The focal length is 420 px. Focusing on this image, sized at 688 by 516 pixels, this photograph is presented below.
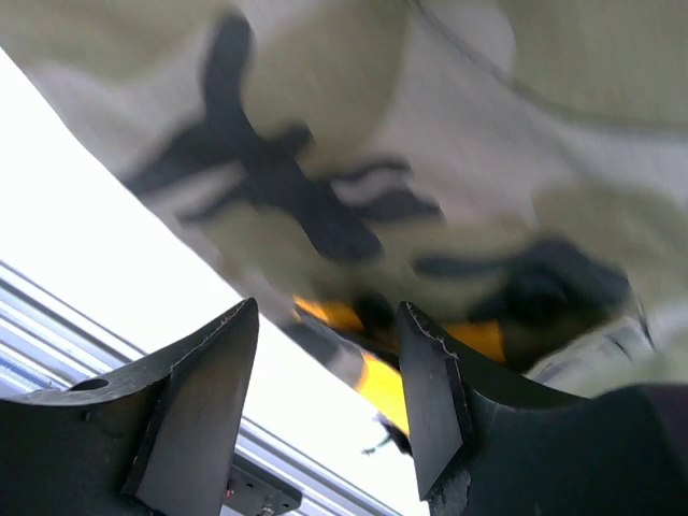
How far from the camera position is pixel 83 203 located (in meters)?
0.21

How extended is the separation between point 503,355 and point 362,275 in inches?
2.84

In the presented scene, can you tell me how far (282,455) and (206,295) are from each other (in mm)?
170

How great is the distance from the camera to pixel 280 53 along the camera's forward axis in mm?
145

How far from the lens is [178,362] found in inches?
3.45

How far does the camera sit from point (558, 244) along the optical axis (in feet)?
0.54

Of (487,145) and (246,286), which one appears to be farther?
(246,286)

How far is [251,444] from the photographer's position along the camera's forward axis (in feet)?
1.09

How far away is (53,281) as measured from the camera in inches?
9.96

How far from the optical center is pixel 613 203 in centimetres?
15.5

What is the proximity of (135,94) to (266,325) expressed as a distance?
5.39 inches

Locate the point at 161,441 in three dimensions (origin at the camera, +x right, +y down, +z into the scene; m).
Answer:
(-0.031, 0.030, 0.072)

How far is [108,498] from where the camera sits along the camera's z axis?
6.1 cm

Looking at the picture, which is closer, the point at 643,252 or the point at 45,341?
the point at 643,252

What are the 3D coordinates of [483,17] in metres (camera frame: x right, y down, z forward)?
(0.043, -0.077, 0.130)

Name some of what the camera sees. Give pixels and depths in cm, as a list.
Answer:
- trousers (355, 161): 16.4 cm

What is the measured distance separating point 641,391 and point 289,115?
147mm

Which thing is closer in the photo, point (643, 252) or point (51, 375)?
point (643, 252)
